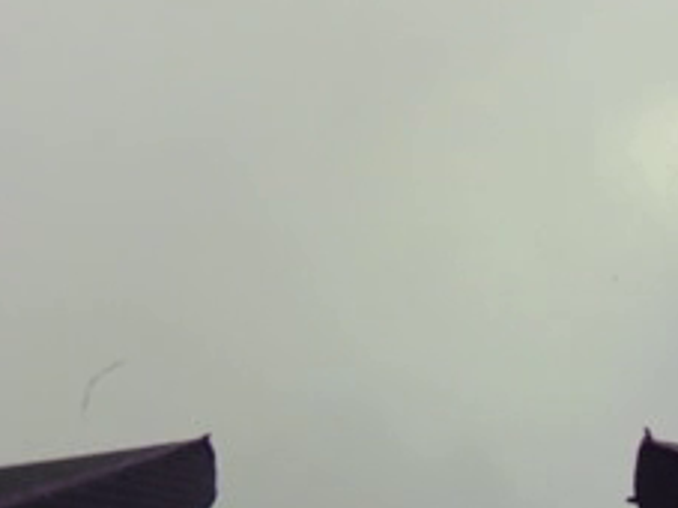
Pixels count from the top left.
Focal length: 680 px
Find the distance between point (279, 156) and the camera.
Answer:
21.7 centimeters
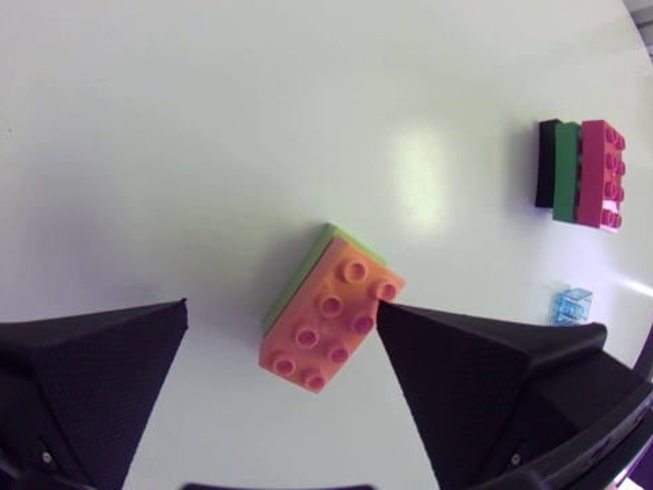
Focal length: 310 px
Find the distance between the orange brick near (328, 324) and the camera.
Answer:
12.1 centimeters
